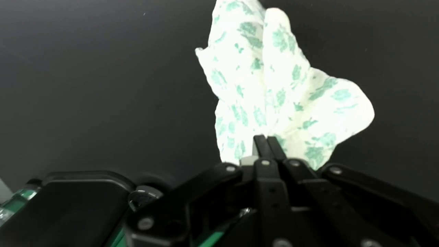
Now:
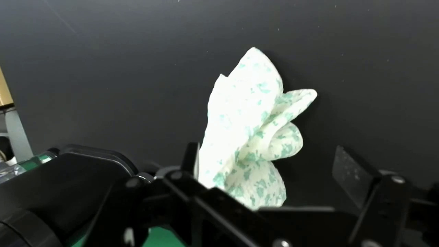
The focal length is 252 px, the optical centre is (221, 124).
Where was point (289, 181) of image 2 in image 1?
hidden
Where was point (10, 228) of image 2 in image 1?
out of view
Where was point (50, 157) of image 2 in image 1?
[35, 191]
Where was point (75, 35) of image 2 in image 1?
[29, 62]
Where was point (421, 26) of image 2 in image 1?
[392, 11]
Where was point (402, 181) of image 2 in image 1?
on the gripper
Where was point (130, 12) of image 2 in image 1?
[89, 29]
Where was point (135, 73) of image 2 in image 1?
[111, 92]
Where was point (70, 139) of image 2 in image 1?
[50, 167]
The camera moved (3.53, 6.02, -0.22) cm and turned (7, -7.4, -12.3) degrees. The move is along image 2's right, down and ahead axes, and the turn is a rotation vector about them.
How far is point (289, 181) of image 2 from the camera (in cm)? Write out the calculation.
In image 1: hidden, so can't triangulate
Depth ≈ 41.9 cm
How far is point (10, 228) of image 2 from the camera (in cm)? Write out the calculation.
In image 1: out of view, so can't triangulate
Depth ≈ 37.7 cm
